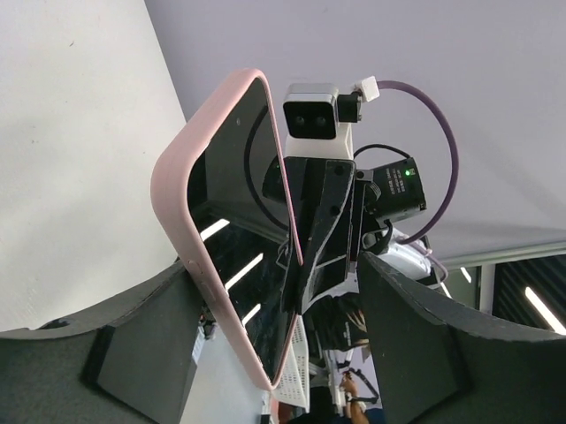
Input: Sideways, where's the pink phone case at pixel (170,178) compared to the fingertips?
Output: 2.9 centimetres left.
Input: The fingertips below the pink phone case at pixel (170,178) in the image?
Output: Yes.
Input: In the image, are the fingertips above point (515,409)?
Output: Yes.
